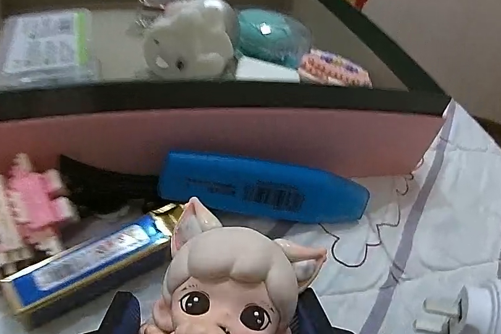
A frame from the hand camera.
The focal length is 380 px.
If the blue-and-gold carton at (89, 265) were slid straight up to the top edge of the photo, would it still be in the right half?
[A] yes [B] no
[B]
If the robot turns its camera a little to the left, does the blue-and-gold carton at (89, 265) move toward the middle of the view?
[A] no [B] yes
[B]
